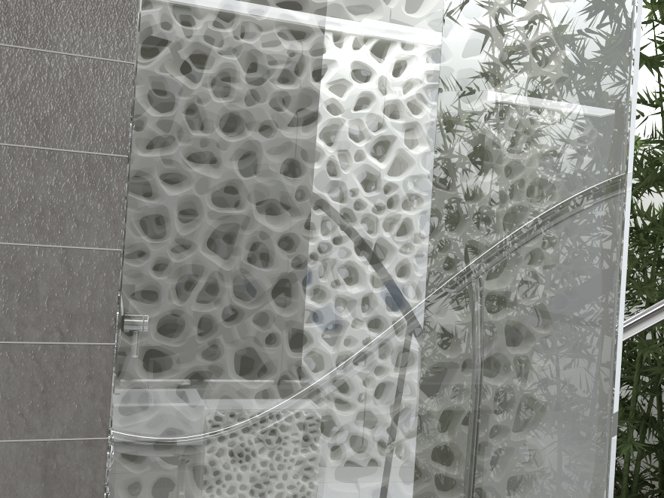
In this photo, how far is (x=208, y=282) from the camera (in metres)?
0.99

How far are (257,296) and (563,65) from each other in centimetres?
67

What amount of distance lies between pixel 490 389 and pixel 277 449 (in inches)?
14.9

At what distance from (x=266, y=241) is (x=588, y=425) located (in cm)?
68

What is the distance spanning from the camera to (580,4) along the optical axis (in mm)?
1181

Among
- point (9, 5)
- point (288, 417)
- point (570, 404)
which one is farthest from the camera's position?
point (570, 404)

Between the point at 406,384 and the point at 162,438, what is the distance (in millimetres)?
389

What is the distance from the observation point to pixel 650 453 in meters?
3.78

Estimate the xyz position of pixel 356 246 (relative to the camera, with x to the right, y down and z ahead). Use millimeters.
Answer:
(39, -4, 1060)

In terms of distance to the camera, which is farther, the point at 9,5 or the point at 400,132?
the point at 400,132

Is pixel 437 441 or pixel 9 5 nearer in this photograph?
pixel 9 5

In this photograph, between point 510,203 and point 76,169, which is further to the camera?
point 510,203

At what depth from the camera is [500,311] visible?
1.15 metres

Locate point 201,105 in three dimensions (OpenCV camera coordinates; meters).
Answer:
(-0.19, -0.21, 0.98)

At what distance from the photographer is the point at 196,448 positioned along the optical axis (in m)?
0.99

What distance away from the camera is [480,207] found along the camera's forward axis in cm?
113

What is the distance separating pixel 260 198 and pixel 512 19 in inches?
21.3

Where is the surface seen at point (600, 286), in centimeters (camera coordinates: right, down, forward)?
(49, 7, 121)

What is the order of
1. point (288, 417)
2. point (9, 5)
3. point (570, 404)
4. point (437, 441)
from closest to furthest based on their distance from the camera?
point (9, 5) → point (288, 417) → point (437, 441) → point (570, 404)

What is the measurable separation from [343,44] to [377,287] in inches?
15.4

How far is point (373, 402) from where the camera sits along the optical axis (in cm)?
108

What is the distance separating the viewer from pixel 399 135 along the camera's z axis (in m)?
1.08

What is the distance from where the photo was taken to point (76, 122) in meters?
0.92
